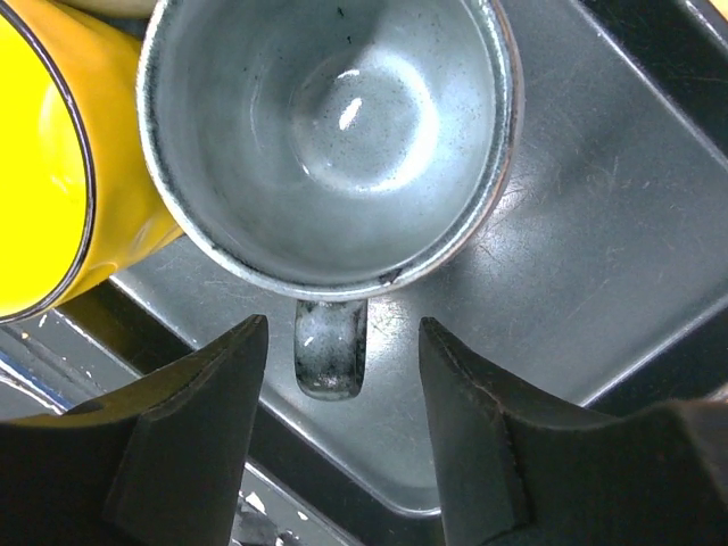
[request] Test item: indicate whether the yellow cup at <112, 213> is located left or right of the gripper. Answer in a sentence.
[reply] Compared with the jaws, the yellow cup at <112, 213> is off to the left.
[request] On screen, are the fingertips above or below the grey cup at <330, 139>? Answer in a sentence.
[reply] In the 2D image, the fingertips are below the grey cup at <330, 139>.
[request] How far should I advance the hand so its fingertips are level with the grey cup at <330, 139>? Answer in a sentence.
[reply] Along the gripper's pointing direction, the grey cup at <330, 139> lies ahead of the fingertips by 65mm.
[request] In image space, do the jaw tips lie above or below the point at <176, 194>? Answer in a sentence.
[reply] The jaw tips appear below the point at <176, 194> in the image.
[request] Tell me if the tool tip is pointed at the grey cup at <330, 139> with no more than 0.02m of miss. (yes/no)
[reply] no
